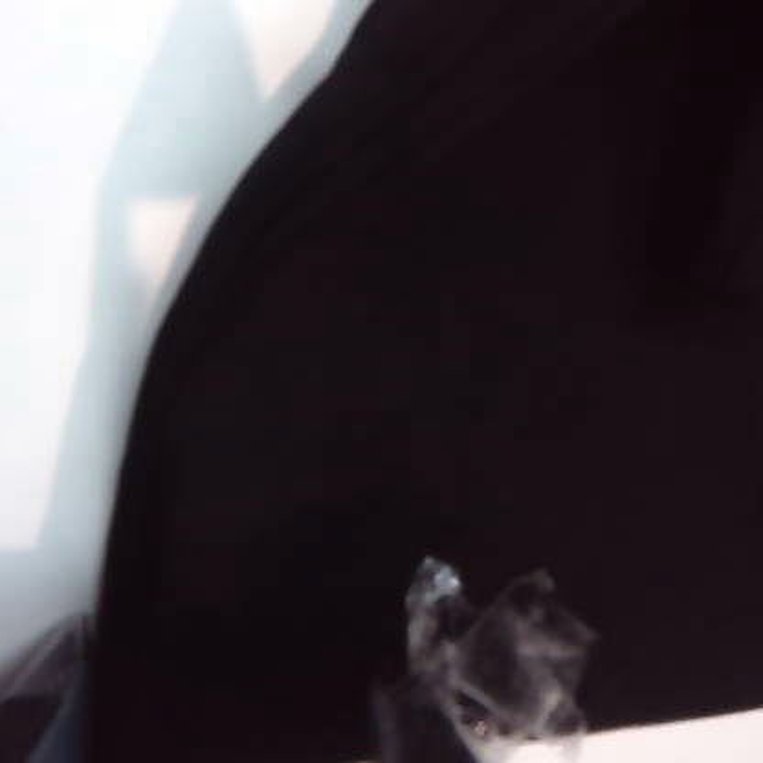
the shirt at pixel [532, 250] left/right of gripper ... Right
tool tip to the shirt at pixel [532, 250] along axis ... 5.1 cm
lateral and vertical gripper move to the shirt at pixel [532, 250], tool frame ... 4.3 cm to the right, 2.8 cm up
